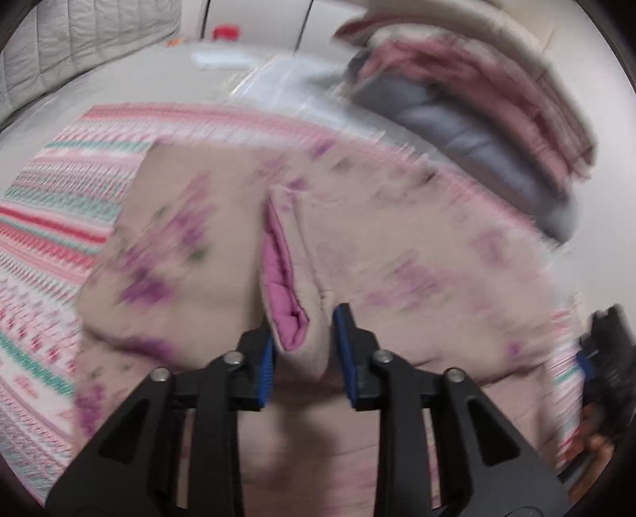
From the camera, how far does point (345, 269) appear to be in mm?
165

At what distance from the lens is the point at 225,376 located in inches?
2.74

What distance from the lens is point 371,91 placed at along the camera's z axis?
16.37 inches

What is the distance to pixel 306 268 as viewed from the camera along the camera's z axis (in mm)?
136

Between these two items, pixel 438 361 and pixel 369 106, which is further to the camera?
pixel 369 106

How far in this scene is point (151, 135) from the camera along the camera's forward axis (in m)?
0.275

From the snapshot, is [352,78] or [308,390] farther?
[352,78]

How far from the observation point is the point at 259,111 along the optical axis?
14.97 inches

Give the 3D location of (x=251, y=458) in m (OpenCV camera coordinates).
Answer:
(-0.029, 0.105, 0.089)

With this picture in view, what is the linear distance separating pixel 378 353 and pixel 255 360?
4.4cm

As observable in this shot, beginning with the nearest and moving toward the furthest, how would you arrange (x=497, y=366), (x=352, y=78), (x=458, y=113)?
(x=497, y=366) < (x=458, y=113) < (x=352, y=78)

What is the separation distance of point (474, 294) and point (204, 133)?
384mm

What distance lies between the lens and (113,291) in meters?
0.118

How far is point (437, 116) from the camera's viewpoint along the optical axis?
425mm

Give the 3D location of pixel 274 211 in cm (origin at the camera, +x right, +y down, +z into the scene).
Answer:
(-2.5, -3.0, 17.8)

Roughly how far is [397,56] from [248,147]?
385 millimetres

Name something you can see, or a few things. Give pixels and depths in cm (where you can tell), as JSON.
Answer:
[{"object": "large beige garment", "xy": [382, 247], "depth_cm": 19.1}, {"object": "patterned blanket", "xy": [52, 223]}]

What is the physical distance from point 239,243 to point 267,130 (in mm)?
256
